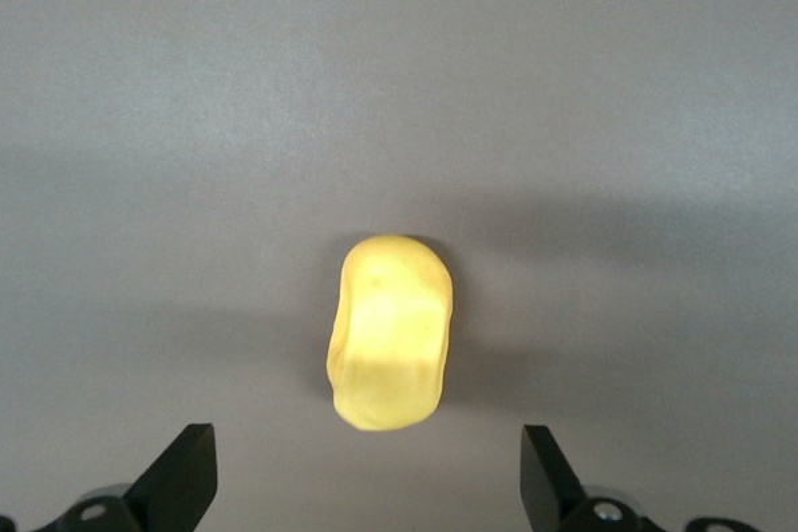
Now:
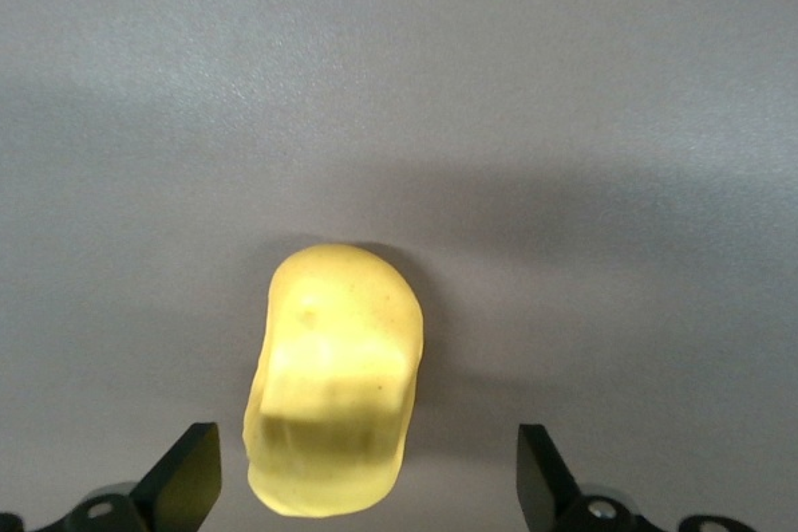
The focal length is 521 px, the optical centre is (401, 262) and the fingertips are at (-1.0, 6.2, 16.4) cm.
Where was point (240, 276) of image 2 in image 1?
[315, 265]
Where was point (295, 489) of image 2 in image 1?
[369, 407]
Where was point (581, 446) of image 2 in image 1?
[590, 407]
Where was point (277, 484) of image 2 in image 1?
[357, 404]
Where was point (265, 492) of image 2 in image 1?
[348, 410]
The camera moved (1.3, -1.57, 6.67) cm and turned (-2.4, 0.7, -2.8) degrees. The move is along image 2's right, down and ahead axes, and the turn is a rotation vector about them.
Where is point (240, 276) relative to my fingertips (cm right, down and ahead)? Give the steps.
Match in image 1: (315, 265)
Lens distortion: small
Without the rotation = (315, 265) rotated by (2.4, -0.7, 2.8) degrees = (309, 239)
Shift in x = 309 - 240 = 69 px
Pixels from centre = 309 - 401 = -92 px
Depth = (focal length × move right - pixels from centre × move ahead) / shift = (521 × 1.3 - (-92) × 6.67) / 69 = (677.3 - (-613.64)) / 69 = 1290.94 / 69 = 18.7 cm
Right of the camera = (x - centre x) × depth / focal length = (240 - 401) × 18.7 / 521 = -5.8 cm
Down from the camera = (y - centre y) × depth / focal length = (276 - 262) × 18.7 / 521 = 0.5 cm
Offset = (right, down, depth) - fingertips = (-5.8, 0.5, 18.7) - (-1.0, 6.2, 16.4) = (-4.8, -5.7, 2.3) cm
Between the fingers? no
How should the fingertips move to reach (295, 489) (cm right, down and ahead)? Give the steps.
Match in image 1: (369, 407)
Lens distortion: small
Without the rotation = (369, 407) rotated by (2.4, -0.7, 2.8) degrees = (357, 382)
Shift in y = 382 - 489 = -107 px
Pixels from centre = 382 - 262 = 120 px
Depth = (focal length × move down - pixels from centre × move ahead) / shift = (521 × (-1.57) - 120 × 6.67) / (-107) = (-817.97 - 800.4) / (-107) = -1618.37 / (-107) = 15.1 cm
Right of the camera = (x - centre x) × depth / focal length = (295 - 401) × 15.1 / 521 = -3.1 cm
Down from the camera = (y - centre y) × depth / focal length = (489 - 262) × 15.1 / 521 = 6.6 cm
Offset = (right, down, depth) - fingertips = (-3.1, 6.6, 15.1) - (-1.0, 6.2, 16.4) = (-2.1, 0.4, -1.3) cm
Between the fingers? maybe
